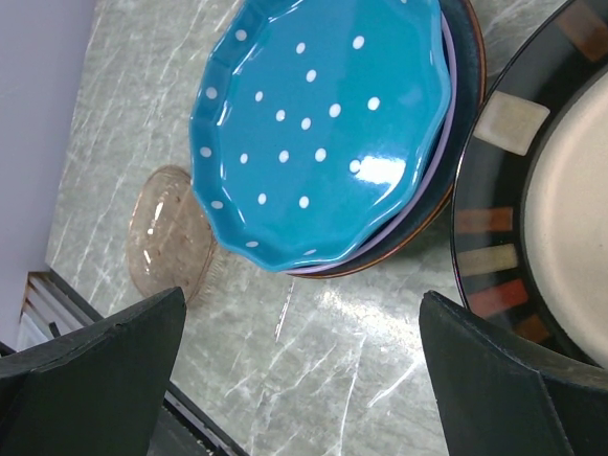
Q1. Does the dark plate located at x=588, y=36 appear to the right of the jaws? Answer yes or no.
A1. yes

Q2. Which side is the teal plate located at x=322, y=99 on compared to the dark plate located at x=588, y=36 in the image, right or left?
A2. left

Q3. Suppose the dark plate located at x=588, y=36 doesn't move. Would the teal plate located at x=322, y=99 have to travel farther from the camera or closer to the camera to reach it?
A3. closer

